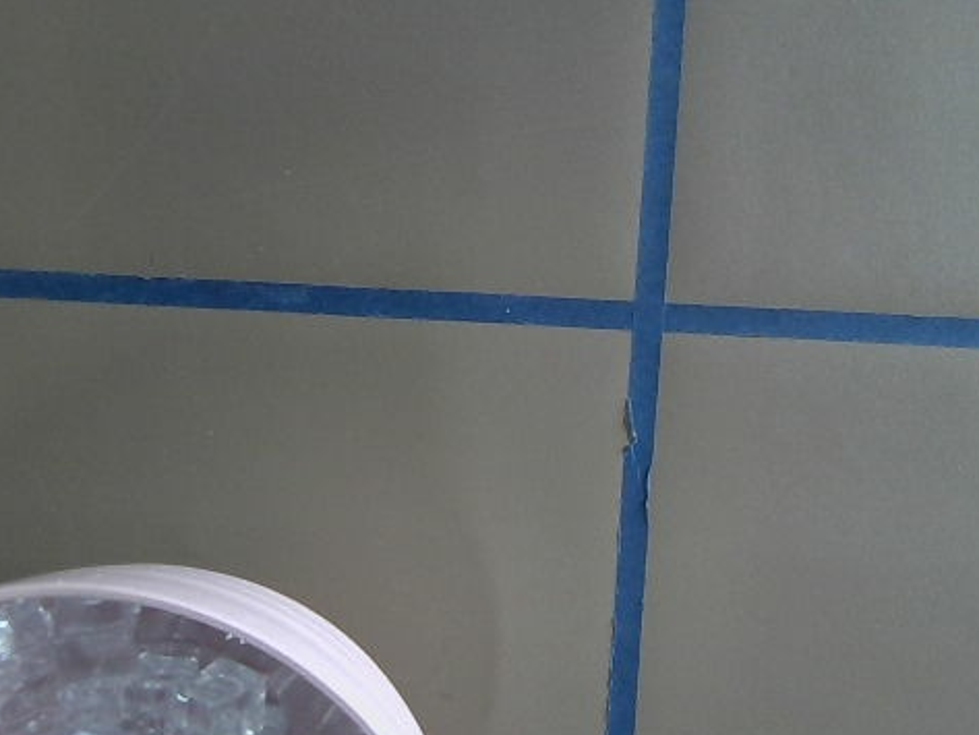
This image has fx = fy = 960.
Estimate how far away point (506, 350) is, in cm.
32.7
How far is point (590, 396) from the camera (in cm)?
32.8
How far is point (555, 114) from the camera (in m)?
0.317
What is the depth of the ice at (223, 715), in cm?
29.4
